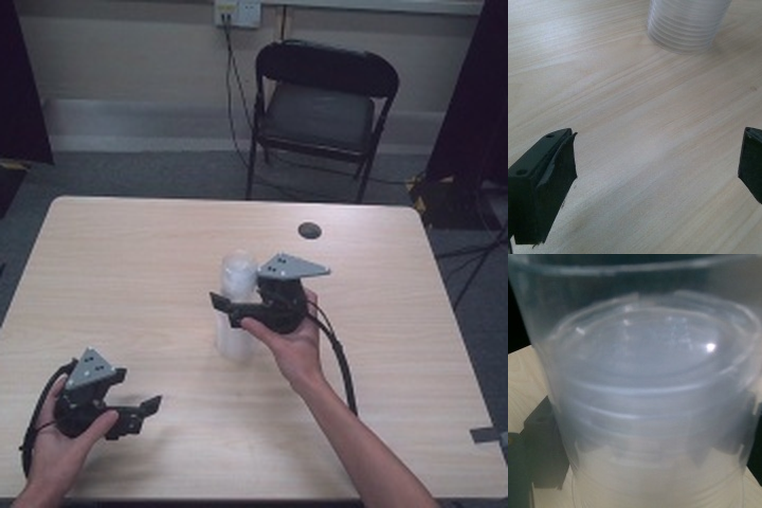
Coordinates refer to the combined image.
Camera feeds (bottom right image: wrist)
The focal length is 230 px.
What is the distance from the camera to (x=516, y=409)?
0.307 metres

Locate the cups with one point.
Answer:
(656, 392)

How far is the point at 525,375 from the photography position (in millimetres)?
368

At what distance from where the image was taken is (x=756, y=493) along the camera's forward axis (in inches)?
7.74

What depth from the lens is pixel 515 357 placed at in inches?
16.50
